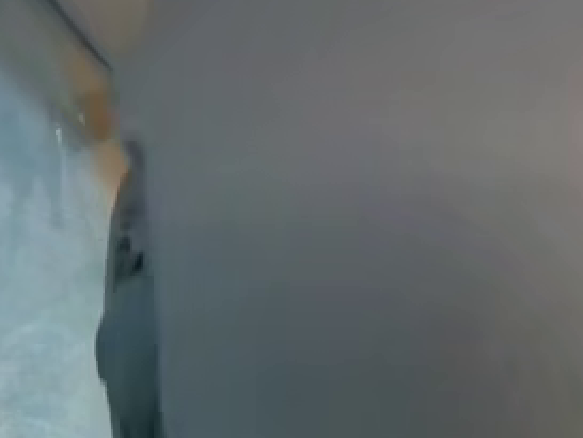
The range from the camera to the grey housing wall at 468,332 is 0.056m.
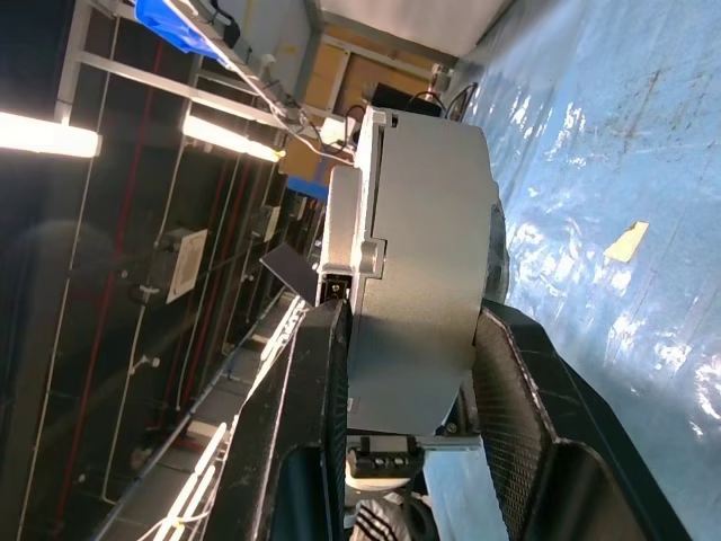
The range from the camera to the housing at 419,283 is 0.088m.
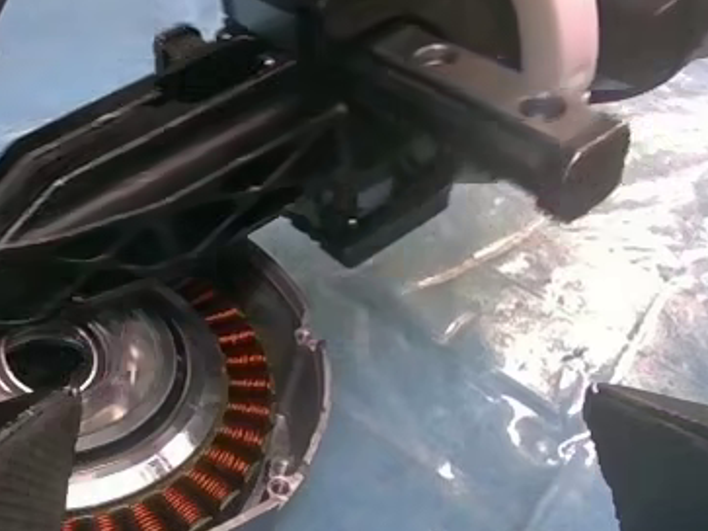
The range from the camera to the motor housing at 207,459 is 0.111m.
